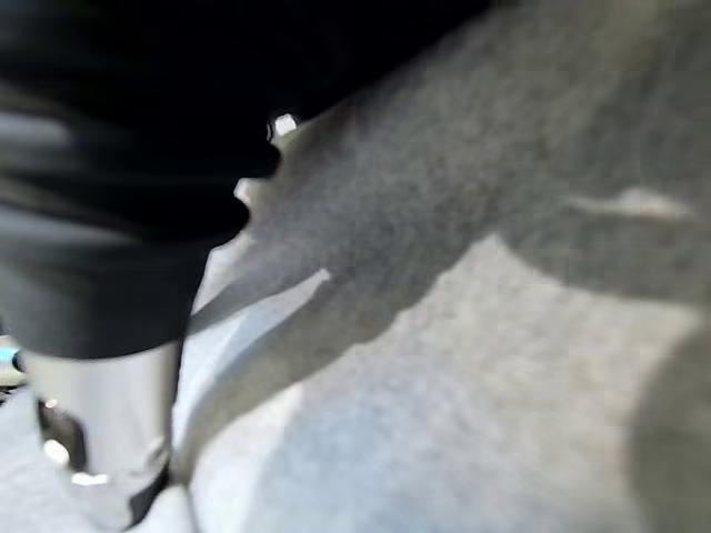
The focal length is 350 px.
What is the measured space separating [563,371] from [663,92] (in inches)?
2.64

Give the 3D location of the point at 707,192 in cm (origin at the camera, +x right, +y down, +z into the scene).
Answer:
(7.1, -1.8, 6.7)

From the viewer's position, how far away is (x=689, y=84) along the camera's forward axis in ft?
0.245

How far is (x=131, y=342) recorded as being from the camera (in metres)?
0.078

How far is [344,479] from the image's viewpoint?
8.7cm

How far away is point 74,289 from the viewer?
0.217 ft

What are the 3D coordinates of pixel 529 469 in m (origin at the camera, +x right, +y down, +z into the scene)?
(0.036, 0.036, 0.067)

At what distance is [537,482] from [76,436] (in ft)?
0.342

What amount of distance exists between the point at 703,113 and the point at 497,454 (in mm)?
83

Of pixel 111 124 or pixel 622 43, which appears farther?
pixel 622 43

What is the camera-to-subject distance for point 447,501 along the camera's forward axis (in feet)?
0.237

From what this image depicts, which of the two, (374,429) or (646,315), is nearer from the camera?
(646,315)

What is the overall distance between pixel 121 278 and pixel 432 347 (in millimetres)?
72

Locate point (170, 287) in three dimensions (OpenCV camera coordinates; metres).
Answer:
(-0.036, 0.001, 0.075)

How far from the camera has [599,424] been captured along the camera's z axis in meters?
0.064

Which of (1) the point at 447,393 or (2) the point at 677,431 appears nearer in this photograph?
(2) the point at 677,431

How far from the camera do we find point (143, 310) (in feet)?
0.246

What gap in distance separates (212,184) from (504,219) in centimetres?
7.2

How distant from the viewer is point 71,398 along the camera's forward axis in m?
0.081

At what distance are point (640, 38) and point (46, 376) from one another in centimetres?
16.0

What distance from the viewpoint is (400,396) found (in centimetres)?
9.0
